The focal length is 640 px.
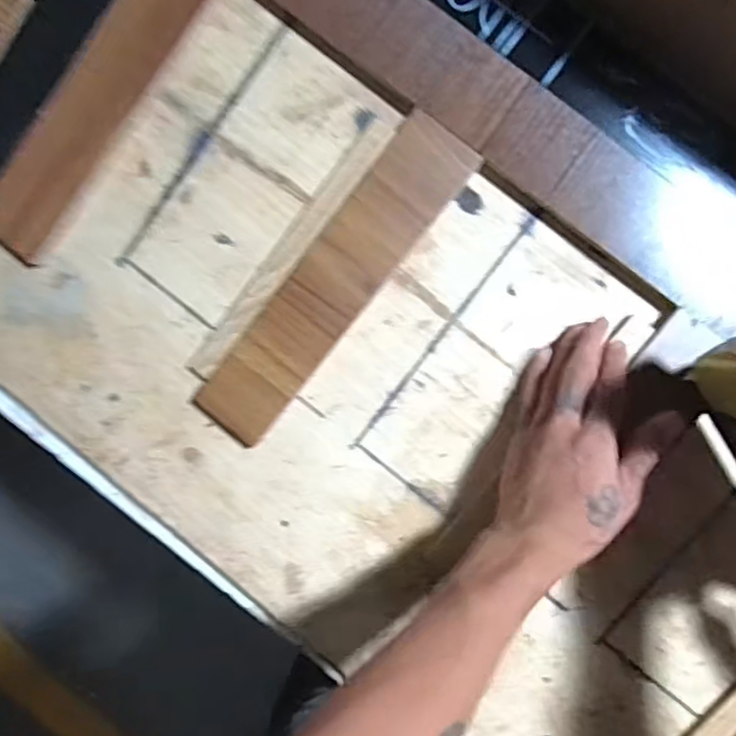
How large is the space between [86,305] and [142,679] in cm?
110.0

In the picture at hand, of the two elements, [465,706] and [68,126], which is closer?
[465,706]

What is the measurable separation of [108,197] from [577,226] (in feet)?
1.176

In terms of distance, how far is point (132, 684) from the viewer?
1.314 m

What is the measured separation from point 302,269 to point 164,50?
19.9cm

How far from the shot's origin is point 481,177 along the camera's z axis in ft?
1.567

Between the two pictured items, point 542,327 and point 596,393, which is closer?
point 596,393

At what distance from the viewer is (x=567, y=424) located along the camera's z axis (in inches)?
16.36

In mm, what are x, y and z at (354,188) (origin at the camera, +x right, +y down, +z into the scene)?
(-11, -132, 479)

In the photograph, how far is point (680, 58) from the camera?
460 mm

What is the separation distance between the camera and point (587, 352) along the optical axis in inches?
17.48

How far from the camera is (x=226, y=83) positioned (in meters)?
0.497

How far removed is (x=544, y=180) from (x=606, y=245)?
63mm

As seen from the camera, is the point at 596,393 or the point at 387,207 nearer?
the point at 596,393

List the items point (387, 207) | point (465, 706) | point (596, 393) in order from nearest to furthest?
point (465, 706) < point (596, 393) < point (387, 207)

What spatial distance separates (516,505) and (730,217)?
244 millimetres

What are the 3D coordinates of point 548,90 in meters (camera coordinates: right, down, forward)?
(0.124, -0.191, 0.457)

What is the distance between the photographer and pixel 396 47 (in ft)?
1.534

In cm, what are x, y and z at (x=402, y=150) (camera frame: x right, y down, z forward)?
(2.4, -15.8, 47.5)

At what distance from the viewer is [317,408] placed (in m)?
0.497

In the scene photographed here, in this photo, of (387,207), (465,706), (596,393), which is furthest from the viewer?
(387,207)

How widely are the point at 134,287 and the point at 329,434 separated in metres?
0.195

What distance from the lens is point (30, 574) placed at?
4.472 feet
